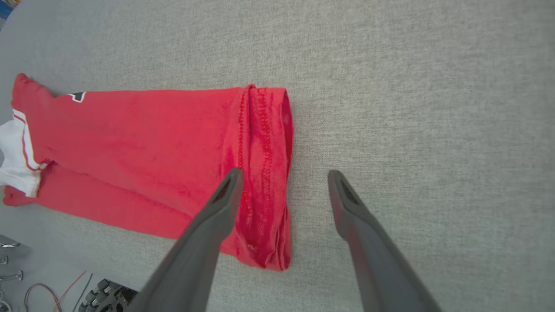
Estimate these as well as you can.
Quick one: the point at (239, 259) nearer the lens than the point at (98, 34)?
Answer:
yes
Find the depth of the point at (504, 30). A rough figure will do.
Answer:
11cm
the depth at the point at (249, 240)? A rough figure will do.
Answer:
14cm
In this picture, how far from the camera is the point at (453, 54)? A rough figure will do.
Answer:
12cm
